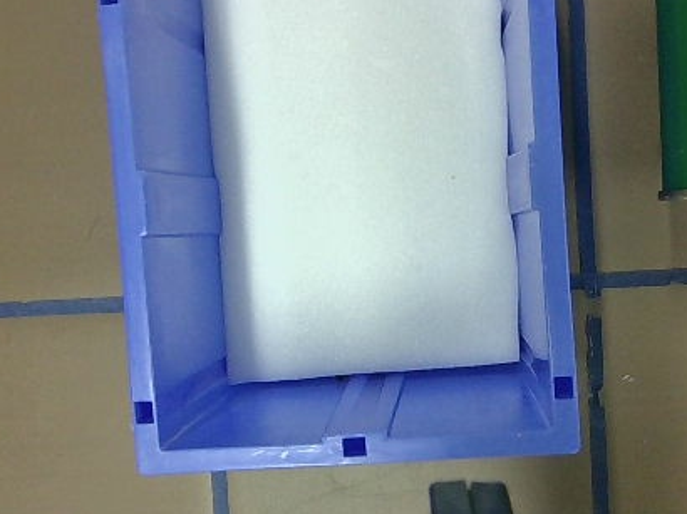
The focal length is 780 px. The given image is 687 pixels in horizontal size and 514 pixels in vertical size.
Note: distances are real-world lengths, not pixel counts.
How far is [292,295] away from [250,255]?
34 millimetres

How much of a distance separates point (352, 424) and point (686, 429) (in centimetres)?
22.9

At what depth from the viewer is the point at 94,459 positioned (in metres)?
0.516

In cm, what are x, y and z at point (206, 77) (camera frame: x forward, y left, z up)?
(45.8, 7.9, 10.4)

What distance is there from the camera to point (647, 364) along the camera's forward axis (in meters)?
0.463

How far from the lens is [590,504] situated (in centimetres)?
47.3

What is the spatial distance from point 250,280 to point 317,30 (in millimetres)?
150

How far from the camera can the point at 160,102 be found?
39.2cm

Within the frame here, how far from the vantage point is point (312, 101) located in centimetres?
45.2

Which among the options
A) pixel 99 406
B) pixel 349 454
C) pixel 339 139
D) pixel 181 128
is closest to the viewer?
pixel 349 454

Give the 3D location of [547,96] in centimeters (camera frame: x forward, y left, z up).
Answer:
(33.2, -8.9, 7.0)

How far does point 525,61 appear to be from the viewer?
0.355m

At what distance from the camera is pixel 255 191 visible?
45.8cm

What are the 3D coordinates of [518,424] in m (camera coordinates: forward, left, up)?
(0.352, -0.081, -0.077)

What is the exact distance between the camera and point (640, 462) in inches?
18.40

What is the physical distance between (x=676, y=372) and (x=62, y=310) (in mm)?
388

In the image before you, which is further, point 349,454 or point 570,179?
point 570,179

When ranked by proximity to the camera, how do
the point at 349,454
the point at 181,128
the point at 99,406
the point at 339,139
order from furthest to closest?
the point at 99,406
the point at 339,139
the point at 181,128
the point at 349,454

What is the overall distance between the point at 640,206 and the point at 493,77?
12.1 centimetres

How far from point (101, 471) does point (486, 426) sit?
28.0cm

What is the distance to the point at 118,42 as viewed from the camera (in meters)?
0.358

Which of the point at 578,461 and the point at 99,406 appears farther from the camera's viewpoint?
the point at 99,406

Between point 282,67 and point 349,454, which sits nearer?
point 349,454
